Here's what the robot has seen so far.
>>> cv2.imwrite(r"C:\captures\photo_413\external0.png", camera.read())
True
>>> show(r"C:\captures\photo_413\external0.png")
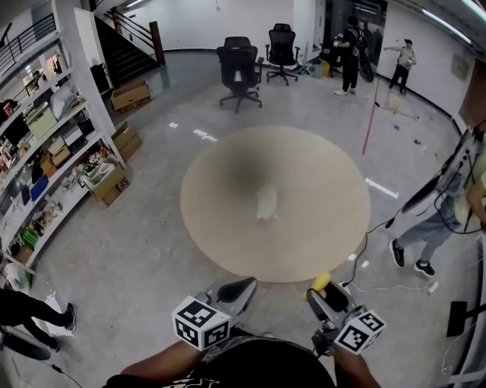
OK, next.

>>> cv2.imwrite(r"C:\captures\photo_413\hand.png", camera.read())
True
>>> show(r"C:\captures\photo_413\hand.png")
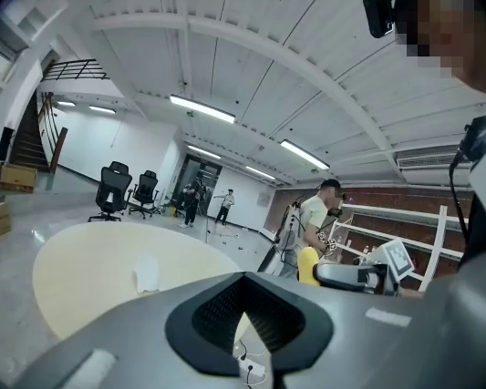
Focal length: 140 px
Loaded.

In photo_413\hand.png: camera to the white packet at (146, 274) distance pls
0.36 m
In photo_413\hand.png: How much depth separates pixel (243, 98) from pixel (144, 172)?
1.45 m
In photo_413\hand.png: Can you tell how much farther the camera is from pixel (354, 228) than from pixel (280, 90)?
0.59 m
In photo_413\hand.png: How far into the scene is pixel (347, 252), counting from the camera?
2.68 m
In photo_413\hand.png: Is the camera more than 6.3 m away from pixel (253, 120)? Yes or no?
no
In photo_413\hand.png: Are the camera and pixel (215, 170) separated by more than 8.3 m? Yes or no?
no
